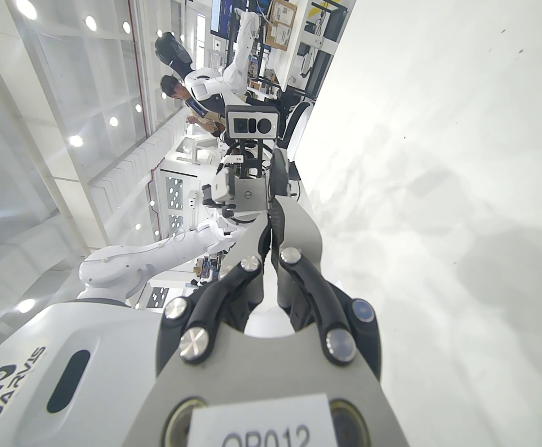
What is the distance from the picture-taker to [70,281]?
3.265 metres

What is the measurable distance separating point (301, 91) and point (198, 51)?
3784 millimetres

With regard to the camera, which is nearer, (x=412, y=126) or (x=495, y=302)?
(x=495, y=302)

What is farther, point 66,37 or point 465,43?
point 66,37

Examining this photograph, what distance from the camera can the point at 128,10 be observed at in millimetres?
3429

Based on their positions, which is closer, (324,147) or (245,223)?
(245,223)

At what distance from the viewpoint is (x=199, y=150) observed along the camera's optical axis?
480.6 centimetres

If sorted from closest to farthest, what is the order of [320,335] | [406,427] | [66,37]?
[320,335], [406,427], [66,37]

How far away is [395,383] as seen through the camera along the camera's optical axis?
0.592 feet

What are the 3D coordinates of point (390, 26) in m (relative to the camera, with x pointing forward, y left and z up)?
(0.263, -0.147, 0.256)

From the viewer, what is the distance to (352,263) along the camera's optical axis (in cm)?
27.4

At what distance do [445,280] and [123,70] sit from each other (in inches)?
213.65

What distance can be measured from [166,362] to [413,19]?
0.373 metres

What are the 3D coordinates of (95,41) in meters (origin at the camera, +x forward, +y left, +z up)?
(2.971, 3.013, 2.671)

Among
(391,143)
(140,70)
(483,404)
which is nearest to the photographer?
(483,404)

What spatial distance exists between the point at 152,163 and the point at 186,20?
3150mm

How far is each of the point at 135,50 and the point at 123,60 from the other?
1.303ft

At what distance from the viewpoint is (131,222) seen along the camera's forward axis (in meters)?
4.281

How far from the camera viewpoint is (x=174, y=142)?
5009 millimetres

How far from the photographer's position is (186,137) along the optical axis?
198.13 inches

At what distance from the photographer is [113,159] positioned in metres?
3.751

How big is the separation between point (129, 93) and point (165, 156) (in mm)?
1410

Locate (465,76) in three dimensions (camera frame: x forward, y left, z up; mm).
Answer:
(164, -157, 115)
